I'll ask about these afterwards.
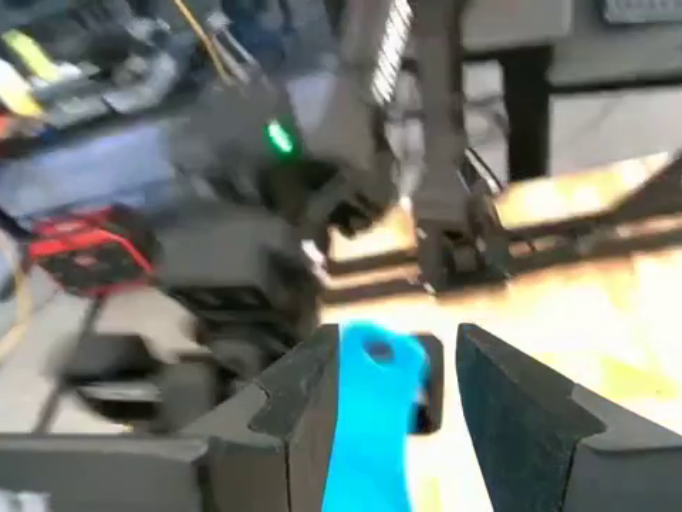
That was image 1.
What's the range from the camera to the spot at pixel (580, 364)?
0.5 m
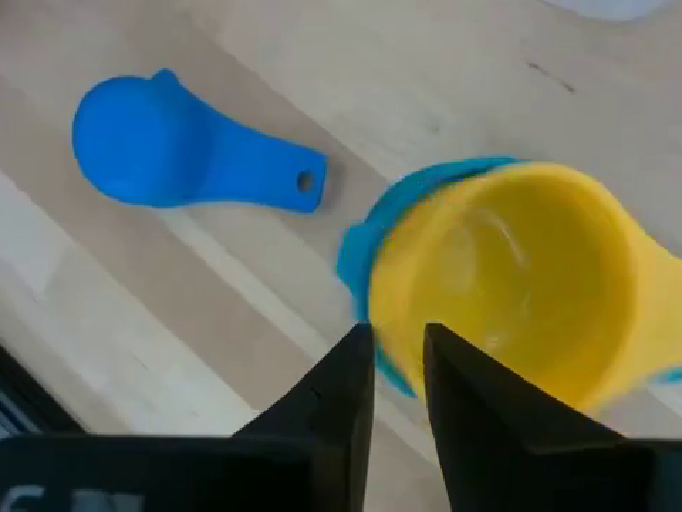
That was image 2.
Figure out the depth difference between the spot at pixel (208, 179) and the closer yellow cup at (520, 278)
0.1 m
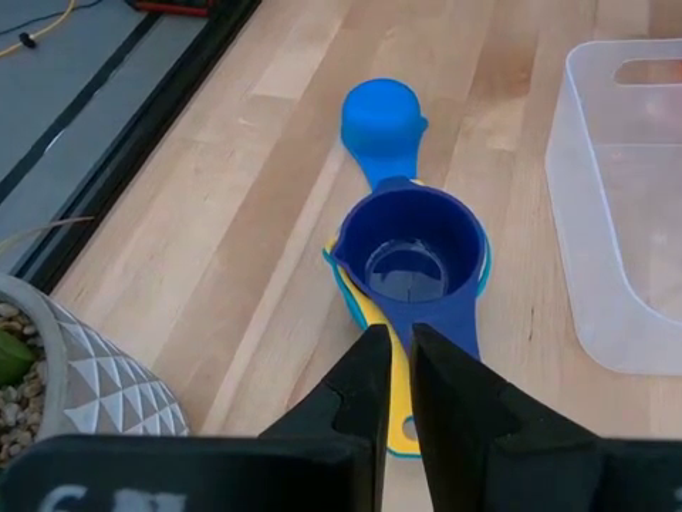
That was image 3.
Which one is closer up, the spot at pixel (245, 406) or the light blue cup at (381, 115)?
the spot at pixel (245, 406)
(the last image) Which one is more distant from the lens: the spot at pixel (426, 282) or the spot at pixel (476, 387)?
the spot at pixel (426, 282)
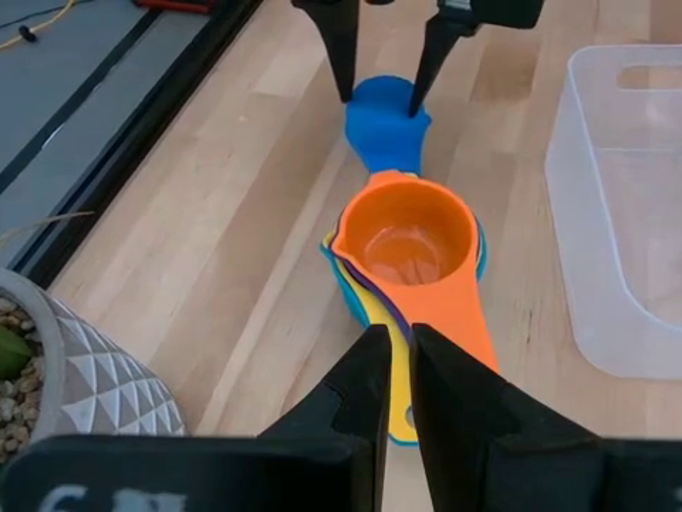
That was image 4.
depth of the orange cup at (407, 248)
0.3 m
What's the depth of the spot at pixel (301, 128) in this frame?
0.4 m
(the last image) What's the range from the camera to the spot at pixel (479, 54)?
0.4 m
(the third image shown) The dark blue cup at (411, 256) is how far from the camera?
0.3 m
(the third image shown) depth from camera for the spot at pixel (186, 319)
0.3 m
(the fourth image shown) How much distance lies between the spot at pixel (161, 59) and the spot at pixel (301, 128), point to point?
1.8 m
